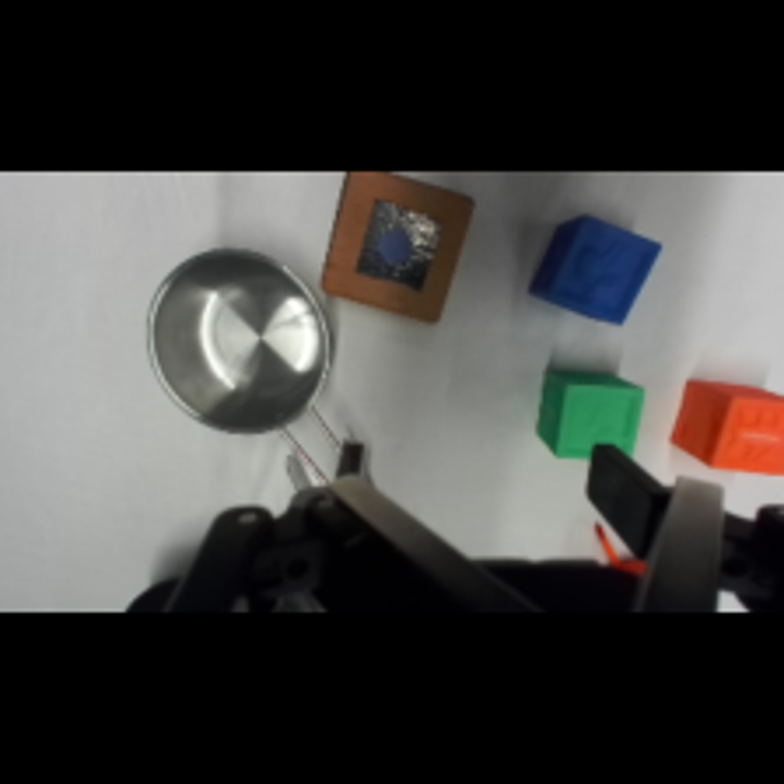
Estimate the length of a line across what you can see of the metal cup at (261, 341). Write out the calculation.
True size: about 12.9 cm
Endpoints: (220, 427), (292, 279)
Apparent size = sqrt((292 - 220)^2 + (427 - 279)^2) = 165 px
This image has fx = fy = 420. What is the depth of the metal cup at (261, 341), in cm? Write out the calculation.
Distance from the camera = focal length * true size / apparent size = 420 * 12.9 / 165 = 32.8 cm
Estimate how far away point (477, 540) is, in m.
0.394
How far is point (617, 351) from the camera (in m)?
0.346
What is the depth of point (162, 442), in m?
0.385
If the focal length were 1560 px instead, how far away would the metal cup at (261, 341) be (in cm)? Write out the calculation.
Distance from the camera = focal length * true size / apparent size = 1560 * 12.9 / 165 = 122.0 cm
